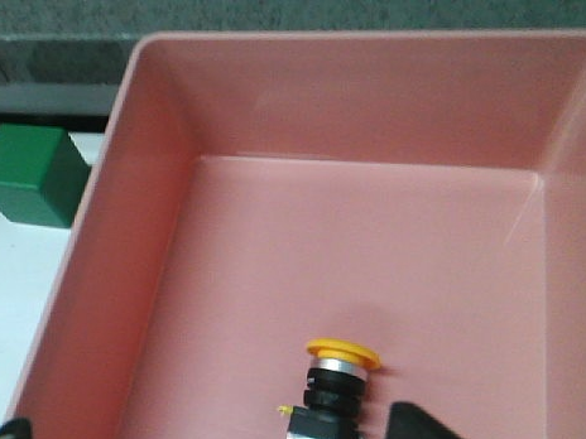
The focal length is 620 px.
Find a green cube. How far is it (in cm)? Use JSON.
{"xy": [33, 173], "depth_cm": 38.0}
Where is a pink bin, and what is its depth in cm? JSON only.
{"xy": [398, 194], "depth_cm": 37.3}
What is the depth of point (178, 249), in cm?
38.7
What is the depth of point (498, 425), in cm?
30.6
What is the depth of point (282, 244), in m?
0.374
